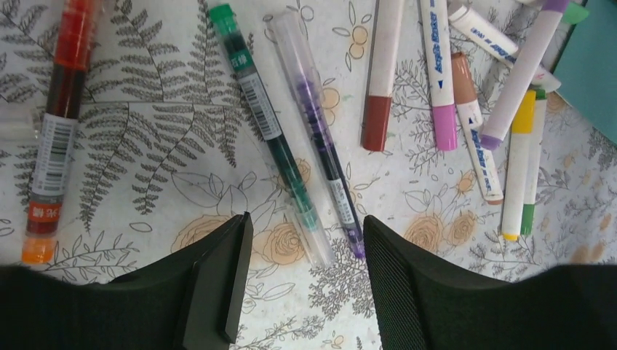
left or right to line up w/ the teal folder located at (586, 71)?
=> Right
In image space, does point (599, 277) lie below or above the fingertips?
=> Below
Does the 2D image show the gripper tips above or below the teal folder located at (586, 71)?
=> Below
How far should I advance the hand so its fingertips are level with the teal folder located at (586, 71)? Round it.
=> Roughly 15 cm
